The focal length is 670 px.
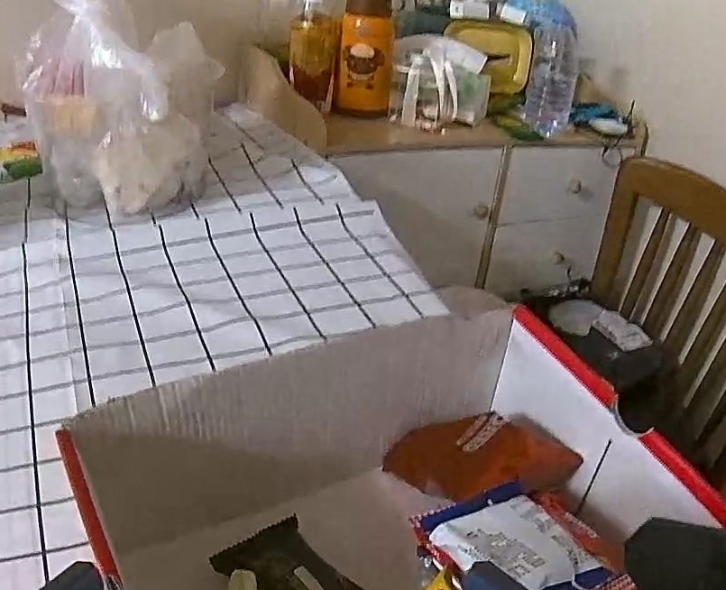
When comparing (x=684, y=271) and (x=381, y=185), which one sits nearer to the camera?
(x=381, y=185)

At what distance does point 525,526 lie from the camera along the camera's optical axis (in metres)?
0.31

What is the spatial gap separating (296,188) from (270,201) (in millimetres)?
46

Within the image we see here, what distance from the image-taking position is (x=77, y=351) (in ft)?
1.67

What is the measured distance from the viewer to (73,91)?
61.0cm

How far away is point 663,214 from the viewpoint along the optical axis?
1057 millimetres

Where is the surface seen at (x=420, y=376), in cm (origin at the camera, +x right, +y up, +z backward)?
(3.5, -4.9, -40.7)

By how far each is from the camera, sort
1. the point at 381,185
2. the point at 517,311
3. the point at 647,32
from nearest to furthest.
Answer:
the point at 517,311
the point at 381,185
the point at 647,32

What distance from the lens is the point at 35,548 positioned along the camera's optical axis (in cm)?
34.8

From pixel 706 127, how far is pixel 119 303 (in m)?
0.90

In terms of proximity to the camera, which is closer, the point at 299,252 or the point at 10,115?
the point at 299,252

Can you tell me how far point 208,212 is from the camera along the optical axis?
2.378 feet

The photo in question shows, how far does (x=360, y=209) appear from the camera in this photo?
2.437 feet

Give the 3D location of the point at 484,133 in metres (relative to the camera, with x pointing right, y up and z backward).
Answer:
(0.184, 0.246, -0.988)

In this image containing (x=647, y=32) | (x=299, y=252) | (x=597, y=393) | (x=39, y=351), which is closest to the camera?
(x=597, y=393)

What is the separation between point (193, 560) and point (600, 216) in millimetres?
971

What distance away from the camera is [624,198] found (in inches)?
42.86

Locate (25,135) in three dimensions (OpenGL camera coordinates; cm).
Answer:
(-47.4, 24.7, -87.1)

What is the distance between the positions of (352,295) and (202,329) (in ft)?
0.46

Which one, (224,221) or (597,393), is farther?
(224,221)

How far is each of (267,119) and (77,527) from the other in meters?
0.75

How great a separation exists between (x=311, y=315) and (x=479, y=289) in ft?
1.89

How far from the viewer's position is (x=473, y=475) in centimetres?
36.1
